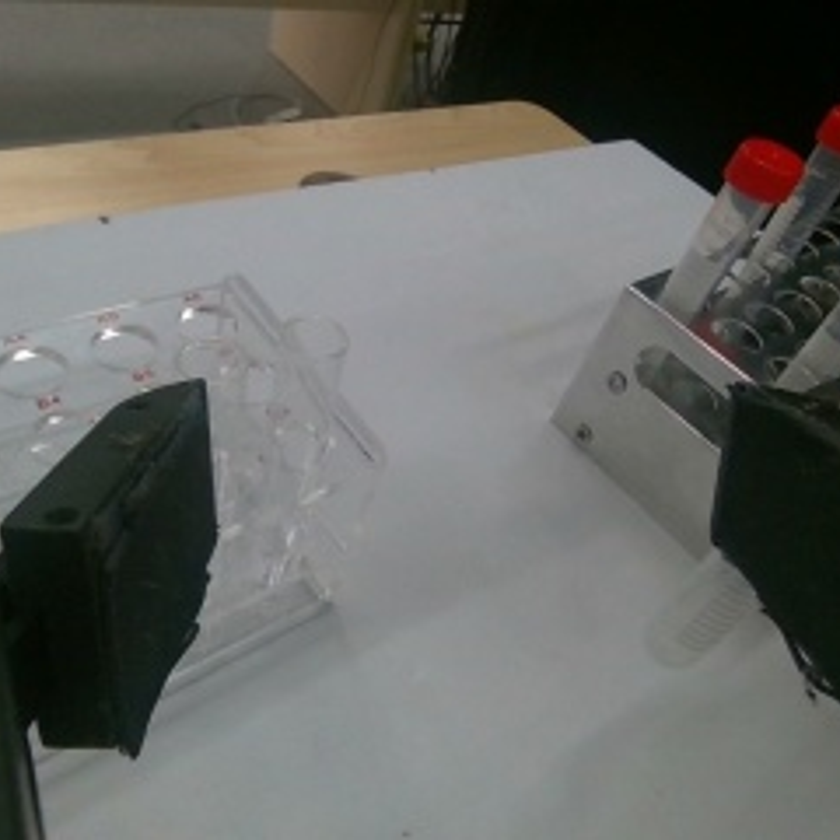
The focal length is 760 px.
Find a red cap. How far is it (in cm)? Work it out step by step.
Pixel: (761, 173)
Edge pixels: (733, 154), (793, 184)
Size in the image = √((793 - 733)² + (184 - 154)²) = 67 px
Real size ≈ 2.0 cm
Distance = focal length · real size / size in the image = 760 · 2.0 / 67 = 22.7 cm
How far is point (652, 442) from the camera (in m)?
0.291
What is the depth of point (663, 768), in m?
0.230
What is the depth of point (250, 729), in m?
0.210
